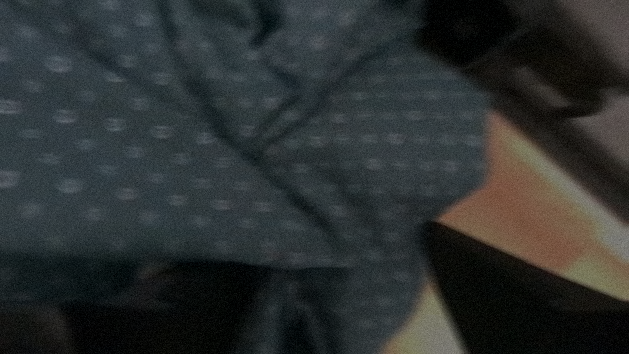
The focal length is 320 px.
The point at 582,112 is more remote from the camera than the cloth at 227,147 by 0.06 m.
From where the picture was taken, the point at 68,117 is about 0.08 m away.
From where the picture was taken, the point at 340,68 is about 0.11 m away.
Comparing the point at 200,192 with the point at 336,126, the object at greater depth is the point at 336,126.
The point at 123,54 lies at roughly 0.09 m from the camera.
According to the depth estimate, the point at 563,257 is 0.15 m from the camera.
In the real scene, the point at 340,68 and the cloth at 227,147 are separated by 0.05 m, point to point.
